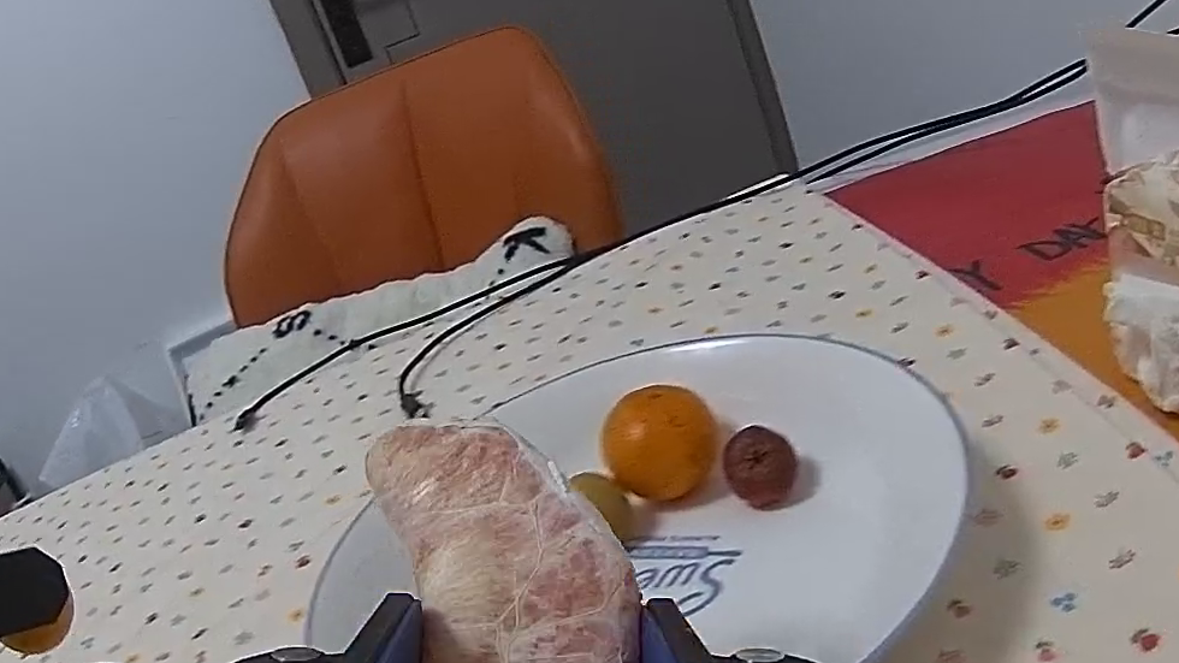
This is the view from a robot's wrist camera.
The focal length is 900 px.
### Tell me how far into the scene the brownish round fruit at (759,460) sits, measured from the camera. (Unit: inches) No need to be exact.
About 11 in

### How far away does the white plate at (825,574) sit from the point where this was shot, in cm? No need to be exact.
About 25 cm

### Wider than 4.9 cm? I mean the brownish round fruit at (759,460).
No

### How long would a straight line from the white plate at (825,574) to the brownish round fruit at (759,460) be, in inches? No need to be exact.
About 2 in

